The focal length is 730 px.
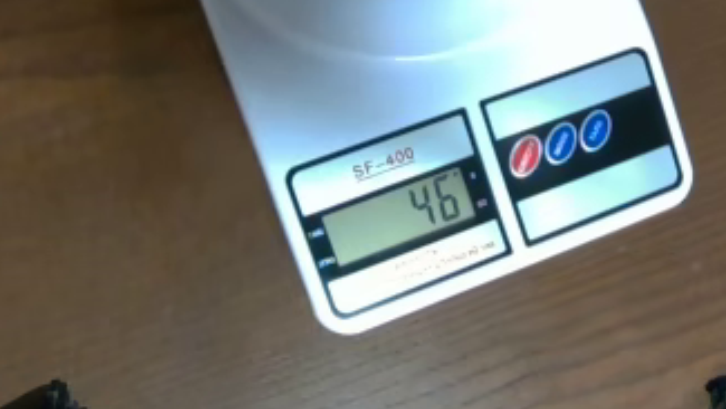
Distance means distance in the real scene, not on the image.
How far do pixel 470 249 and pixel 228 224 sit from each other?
88 millimetres

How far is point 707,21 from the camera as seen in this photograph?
29.1 centimetres

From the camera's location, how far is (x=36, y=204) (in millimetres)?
261

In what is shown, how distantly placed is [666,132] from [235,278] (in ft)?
0.555

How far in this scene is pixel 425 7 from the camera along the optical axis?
9.29 inches

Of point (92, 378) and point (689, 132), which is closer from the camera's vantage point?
point (92, 378)

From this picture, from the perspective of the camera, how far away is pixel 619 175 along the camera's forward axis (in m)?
0.266

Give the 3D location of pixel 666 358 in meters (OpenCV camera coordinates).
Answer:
(0.120, 0.061, 0.281)

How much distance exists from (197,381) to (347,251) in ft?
0.234

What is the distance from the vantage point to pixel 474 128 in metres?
0.257

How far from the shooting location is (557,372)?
0.276m

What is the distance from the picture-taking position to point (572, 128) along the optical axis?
0.263m

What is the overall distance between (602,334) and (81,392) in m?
0.192

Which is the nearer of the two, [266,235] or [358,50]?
[358,50]

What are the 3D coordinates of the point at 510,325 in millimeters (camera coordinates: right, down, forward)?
(56, 46, 275)

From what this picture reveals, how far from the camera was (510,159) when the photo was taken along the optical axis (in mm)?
260

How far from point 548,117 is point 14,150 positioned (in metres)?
0.191

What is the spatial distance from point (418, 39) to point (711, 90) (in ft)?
0.433

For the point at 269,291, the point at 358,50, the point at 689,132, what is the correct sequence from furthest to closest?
the point at 689,132, the point at 269,291, the point at 358,50

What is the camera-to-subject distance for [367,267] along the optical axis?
25.4cm

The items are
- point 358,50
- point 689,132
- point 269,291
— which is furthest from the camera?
point 689,132

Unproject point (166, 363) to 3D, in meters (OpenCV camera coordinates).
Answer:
(-0.069, 0.056, 0.262)
